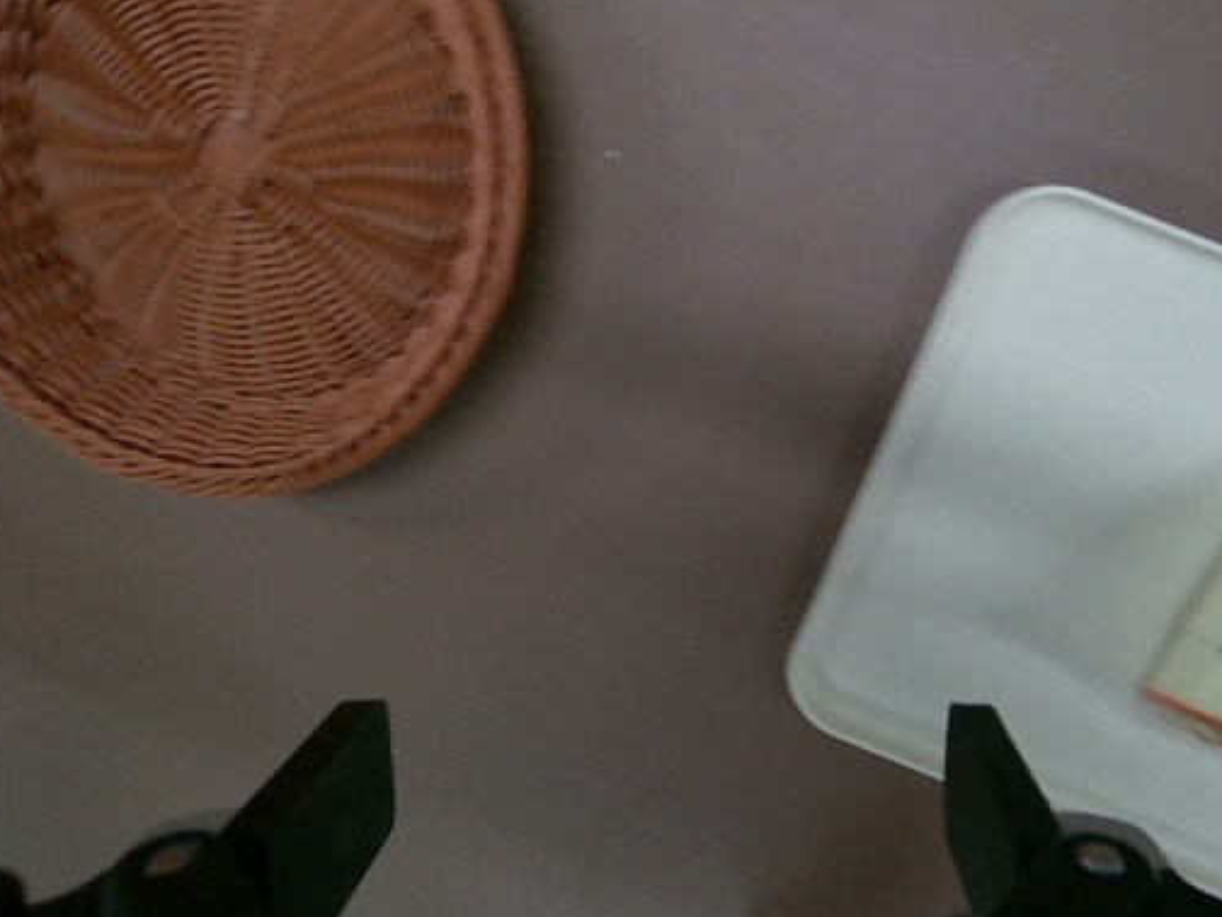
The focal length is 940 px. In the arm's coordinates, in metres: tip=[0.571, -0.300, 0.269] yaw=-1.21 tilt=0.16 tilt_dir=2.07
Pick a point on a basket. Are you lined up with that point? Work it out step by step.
Basket: at (246, 103)
Where the gripper would land: (805, 420)
Offset right in the image ≈ -0.248 m
Offset up in the image ≈ 0.143 m
Image right, in the arm's axes = (cos(yaw), sin(yaw)) = (cos(-1.21), sin(-1.21)) = (0.353, -0.936)
Image up, in the arm's axes = (-sin(yaw), cos(yaw)) = (0.936, 0.353)
Move = offset right × image right + offset up × image up = -0.248 × (0.353, -0.936) + 0.143 × (0.936, 0.353) = (0.046, 0.283) m
New position = tip + move = (0.571, -0.300) + (0.046, 0.283) = (0.617, -0.017) m
Distance to move = √(0.046² + 0.283²) = 0.287 m
Lined up (within 0.02 m)? 0.287 ≥ 0.02, so no
